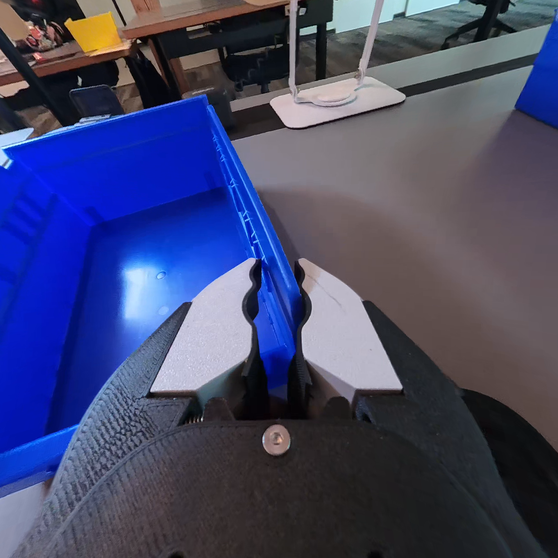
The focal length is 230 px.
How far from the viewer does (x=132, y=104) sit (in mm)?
2645

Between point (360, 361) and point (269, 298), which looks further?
point (269, 298)

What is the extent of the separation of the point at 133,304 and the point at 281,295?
0.18 meters

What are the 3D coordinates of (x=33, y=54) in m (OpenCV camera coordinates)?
(-1.327, -1.214, 1.265)

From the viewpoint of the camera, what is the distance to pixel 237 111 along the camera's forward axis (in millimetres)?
489

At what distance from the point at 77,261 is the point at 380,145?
425 mm

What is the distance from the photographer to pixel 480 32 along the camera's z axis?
1747 millimetres

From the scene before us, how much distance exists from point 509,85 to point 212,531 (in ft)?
2.18

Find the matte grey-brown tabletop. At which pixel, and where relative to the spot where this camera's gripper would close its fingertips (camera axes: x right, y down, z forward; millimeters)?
(407,241), offset (130, -28, 91)

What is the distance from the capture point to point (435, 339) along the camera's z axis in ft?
0.58

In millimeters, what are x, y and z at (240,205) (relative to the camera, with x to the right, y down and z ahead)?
(-30, -58, 185)

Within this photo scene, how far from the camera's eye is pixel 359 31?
3502mm

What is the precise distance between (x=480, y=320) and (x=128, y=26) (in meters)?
1.88

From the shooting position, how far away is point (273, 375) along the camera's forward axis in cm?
13.1

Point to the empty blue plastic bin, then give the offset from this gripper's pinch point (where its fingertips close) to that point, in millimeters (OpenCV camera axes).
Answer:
(90,272), offset (-209, 2, 117)

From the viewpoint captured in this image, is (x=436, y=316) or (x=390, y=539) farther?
(x=436, y=316)

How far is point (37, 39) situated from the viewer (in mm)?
1315

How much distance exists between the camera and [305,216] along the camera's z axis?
275 mm

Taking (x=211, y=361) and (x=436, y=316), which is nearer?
(x=211, y=361)
